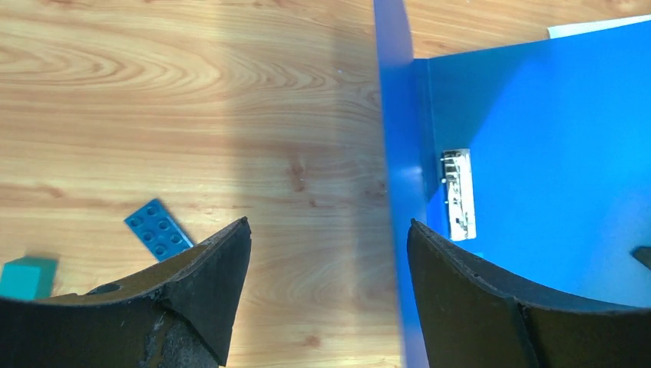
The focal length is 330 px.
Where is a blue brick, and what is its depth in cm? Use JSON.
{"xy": [152, 224], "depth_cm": 29.2}
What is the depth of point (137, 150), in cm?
29.6
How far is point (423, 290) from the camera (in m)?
0.12
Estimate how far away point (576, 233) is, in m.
0.35
